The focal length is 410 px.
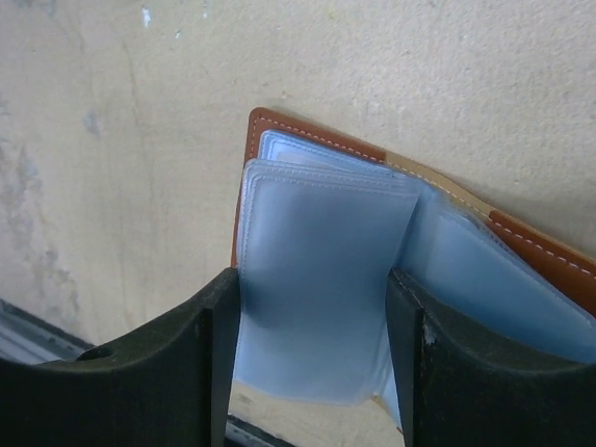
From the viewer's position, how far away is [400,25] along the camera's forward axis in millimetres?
127

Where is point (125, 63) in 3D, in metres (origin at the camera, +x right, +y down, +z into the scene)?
(-0.088, -0.082, 0.214)

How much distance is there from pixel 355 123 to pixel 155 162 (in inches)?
4.87

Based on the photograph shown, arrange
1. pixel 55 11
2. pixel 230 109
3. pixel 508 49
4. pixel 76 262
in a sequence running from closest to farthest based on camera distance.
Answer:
pixel 508 49
pixel 230 109
pixel 55 11
pixel 76 262

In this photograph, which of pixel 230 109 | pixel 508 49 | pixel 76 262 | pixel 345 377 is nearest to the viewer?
pixel 508 49

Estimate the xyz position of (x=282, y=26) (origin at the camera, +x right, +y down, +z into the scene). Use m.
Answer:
(-0.006, -0.073, 0.153)

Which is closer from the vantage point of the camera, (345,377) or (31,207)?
(345,377)

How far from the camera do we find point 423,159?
13.5cm

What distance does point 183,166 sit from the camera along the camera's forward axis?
0.210 m

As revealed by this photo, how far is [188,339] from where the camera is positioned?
0.086 metres

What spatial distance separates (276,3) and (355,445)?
197 millimetres

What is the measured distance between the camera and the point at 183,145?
0.205m

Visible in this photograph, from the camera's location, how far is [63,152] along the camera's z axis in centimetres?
28.1

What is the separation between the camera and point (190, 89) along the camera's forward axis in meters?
0.191

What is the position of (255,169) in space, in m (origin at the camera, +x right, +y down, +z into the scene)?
(-0.013, -0.017, 0.130)

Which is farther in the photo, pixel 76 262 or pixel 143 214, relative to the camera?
pixel 76 262

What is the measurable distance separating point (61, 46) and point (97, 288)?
16.8 cm

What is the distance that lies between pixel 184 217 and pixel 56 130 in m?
0.129

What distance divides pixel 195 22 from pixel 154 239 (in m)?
0.124

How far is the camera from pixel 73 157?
0.276 metres

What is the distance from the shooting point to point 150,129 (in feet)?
0.715

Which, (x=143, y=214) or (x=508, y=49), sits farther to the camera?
(x=143, y=214)

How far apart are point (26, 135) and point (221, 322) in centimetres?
28.1
